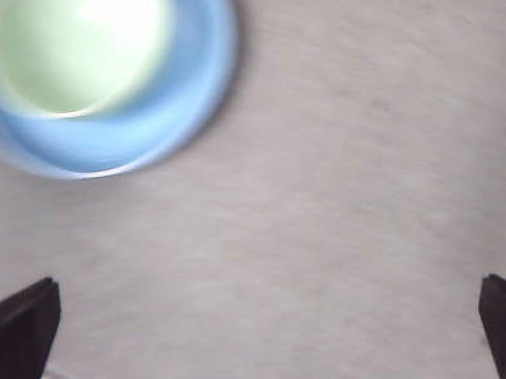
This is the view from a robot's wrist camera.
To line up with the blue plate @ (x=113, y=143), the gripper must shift left.
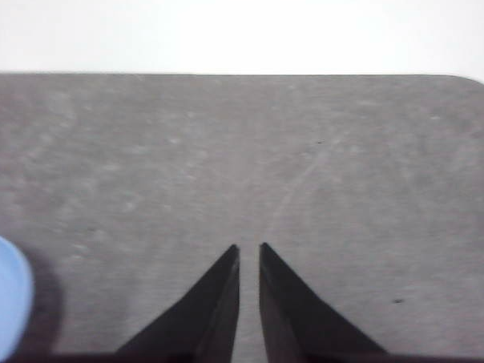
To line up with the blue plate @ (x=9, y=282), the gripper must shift left.
